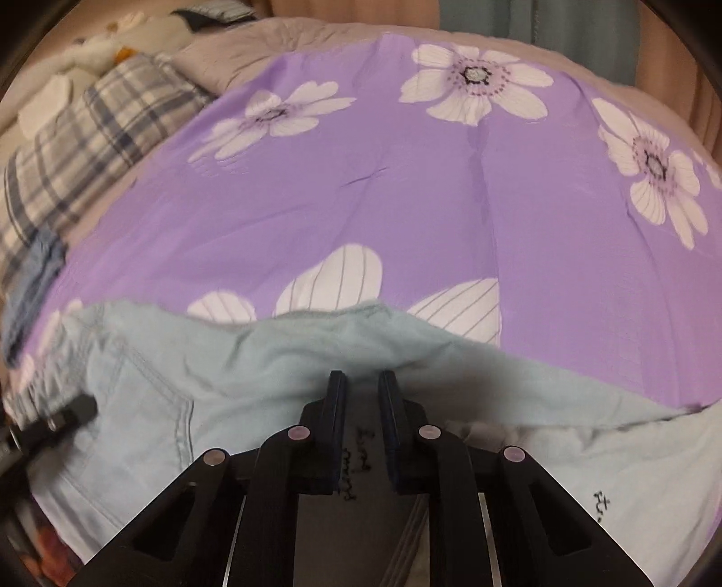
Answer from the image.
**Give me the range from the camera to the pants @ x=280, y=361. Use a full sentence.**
The camera's distance to the pants @ x=280, y=361 comes out to 123 millimeters.

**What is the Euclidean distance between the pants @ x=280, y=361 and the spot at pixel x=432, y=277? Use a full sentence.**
The pants @ x=280, y=361 and the spot at pixel x=432, y=277 are 87 millimeters apart.

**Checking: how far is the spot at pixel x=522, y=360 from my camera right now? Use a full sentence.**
From where the picture was taken, the spot at pixel x=522, y=360 is about 101 millimeters away.

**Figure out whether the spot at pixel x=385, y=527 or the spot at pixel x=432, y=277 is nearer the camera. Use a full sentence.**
Comparing the spot at pixel x=432, y=277 and the spot at pixel x=385, y=527, the smaller distance from the camera belongs to the spot at pixel x=385, y=527.

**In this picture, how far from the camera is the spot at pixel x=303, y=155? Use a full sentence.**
Judging by eye, the spot at pixel x=303, y=155 is 242 millimeters from the camera.

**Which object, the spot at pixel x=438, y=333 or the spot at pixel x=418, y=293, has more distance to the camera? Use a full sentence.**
Between the spot at pixel x=438, y=333 and the spot at pixel x=418, y=293, the one lying at greater depth is the spot at pixel x=418, y=293.

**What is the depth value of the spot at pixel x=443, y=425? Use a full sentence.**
The range from the camera to the spot at pixel x=443, y=425 is 101 millimeters.

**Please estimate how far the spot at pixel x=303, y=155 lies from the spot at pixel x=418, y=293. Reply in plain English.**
Straight-line distance, the spot at pixel x=303, y=155 to the spot at pixel x=418, y=293: 198 millimeters.

